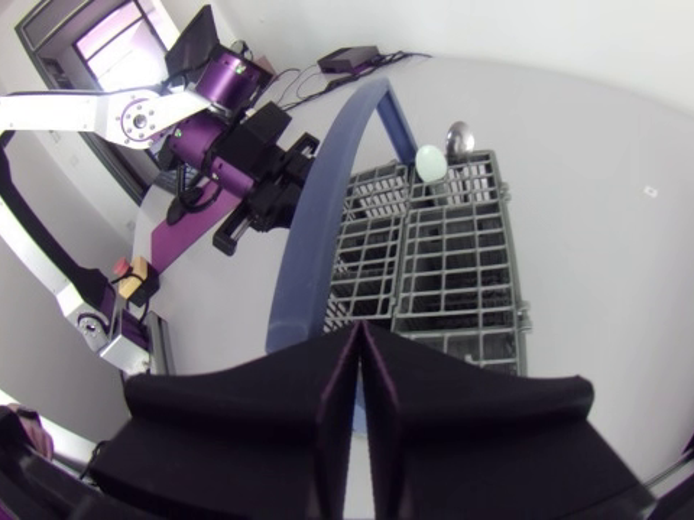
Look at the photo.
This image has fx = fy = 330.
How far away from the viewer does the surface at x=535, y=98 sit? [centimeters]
46.8
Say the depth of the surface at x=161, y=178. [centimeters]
106.9
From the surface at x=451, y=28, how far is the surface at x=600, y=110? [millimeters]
465
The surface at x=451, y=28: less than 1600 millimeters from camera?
Yep.
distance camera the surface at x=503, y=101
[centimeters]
49.8
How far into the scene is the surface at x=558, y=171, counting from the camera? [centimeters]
35.0
